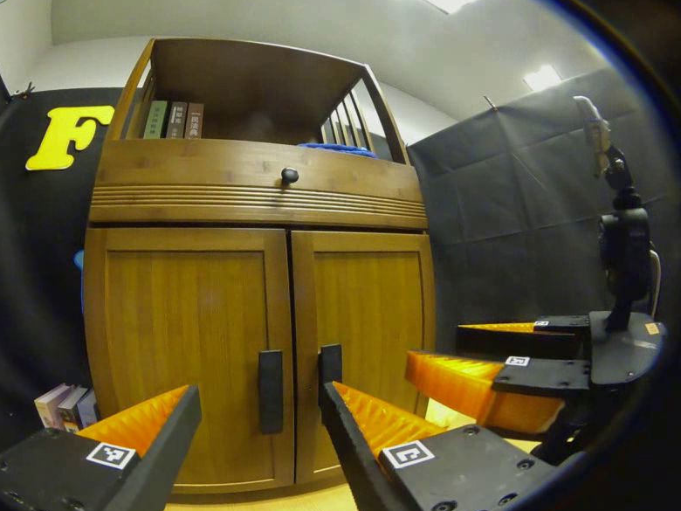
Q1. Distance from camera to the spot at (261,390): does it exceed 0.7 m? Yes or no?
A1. No

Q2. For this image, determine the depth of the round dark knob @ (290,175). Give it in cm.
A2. Somewhere near 39 cm.

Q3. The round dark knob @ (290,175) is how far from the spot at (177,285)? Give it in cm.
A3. Straight line: 24 cm.

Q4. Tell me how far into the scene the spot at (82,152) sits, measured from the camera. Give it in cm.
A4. I'd say 54 cm.

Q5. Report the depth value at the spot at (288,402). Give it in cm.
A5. About 34 cm from the camera.

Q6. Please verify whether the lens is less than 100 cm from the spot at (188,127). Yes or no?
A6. Yes

